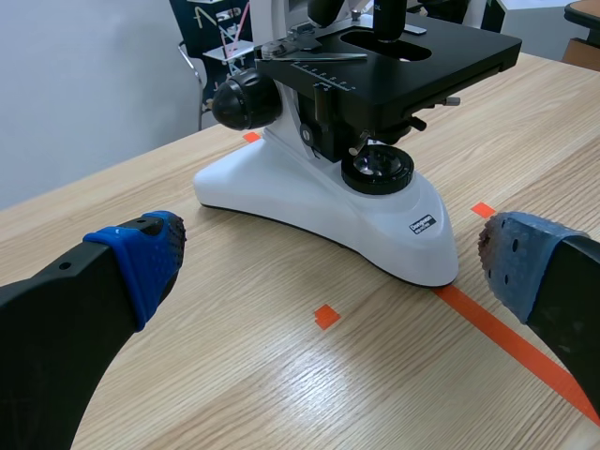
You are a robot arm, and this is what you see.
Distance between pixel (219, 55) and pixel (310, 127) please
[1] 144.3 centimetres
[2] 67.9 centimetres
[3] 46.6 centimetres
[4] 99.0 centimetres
4
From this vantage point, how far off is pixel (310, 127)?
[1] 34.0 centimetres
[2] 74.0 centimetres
1
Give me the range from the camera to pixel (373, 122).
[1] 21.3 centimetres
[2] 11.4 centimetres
1
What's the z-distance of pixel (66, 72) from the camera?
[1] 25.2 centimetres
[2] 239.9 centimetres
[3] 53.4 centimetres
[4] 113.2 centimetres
4
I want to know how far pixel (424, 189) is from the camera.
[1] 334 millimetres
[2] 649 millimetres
1
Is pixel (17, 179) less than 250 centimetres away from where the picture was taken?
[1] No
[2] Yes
2
